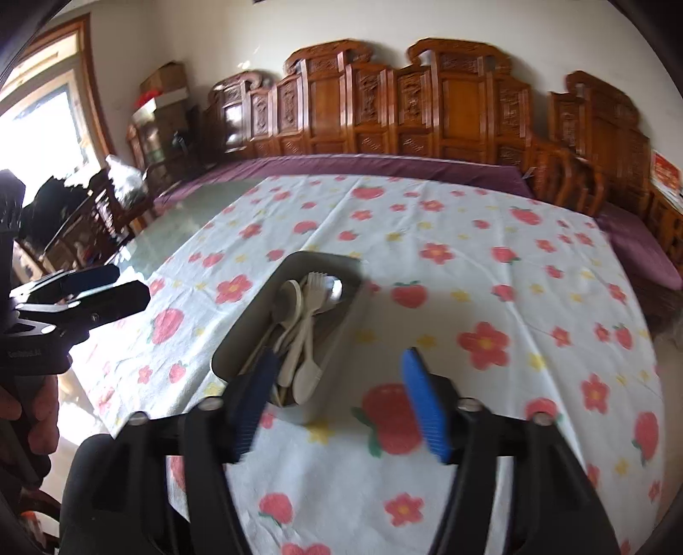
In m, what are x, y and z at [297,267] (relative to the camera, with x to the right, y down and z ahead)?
(-0.061, -0.029, 0.375)

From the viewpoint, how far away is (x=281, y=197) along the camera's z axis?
2.146 feet

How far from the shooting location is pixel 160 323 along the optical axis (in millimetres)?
376

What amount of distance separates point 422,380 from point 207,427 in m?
0.08

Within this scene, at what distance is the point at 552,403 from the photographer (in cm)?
20.2

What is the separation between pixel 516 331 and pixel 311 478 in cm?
29.5

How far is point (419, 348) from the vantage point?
29.1cm

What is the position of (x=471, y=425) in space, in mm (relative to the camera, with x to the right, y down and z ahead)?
(41, 43, 66)

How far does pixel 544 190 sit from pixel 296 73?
4.519ft

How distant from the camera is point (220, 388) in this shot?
0.925 ft

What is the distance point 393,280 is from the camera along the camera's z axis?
379 millimetres

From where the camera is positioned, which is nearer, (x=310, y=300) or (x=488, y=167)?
(x=310, y=300)

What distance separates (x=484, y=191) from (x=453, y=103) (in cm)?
72.7

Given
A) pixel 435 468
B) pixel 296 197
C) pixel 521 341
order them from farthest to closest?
pixel 296 197
pixel 521 341
pixel 435 468

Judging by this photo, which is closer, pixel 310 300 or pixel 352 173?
pixel 310 300

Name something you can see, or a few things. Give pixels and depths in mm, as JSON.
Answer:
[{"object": "cream fork", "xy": [310, 295], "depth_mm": 328}]

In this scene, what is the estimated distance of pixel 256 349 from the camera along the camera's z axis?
313 millimetres

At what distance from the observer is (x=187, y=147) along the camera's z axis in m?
1.42
